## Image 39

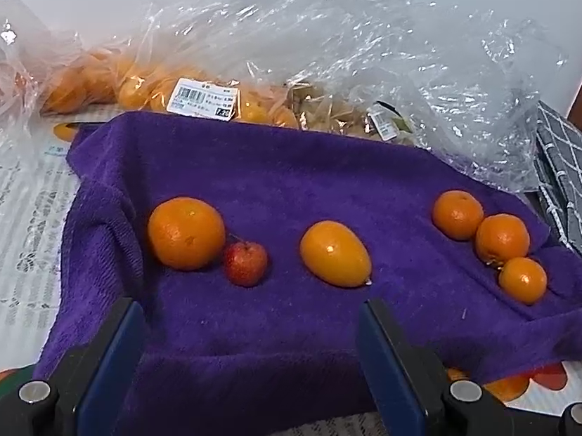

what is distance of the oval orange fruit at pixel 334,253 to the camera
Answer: 228 mm
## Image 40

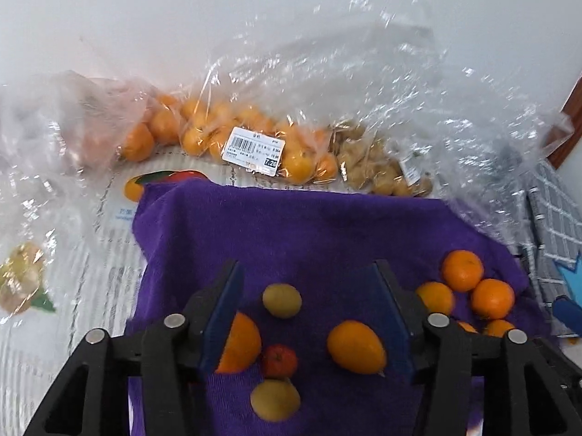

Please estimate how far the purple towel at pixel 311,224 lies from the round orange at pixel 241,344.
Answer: 122 mm
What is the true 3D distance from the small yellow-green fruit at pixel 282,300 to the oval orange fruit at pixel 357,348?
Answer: 58 mm
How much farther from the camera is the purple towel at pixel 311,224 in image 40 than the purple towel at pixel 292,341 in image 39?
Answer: 40 mm
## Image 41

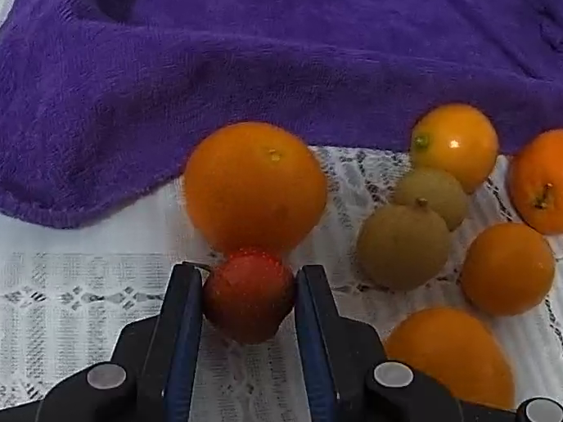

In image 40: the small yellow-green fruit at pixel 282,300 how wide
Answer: 26 mm
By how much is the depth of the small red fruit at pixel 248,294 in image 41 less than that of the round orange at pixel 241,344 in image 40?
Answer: 30 mm
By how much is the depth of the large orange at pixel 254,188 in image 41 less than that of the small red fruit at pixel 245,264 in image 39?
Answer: 87 mm
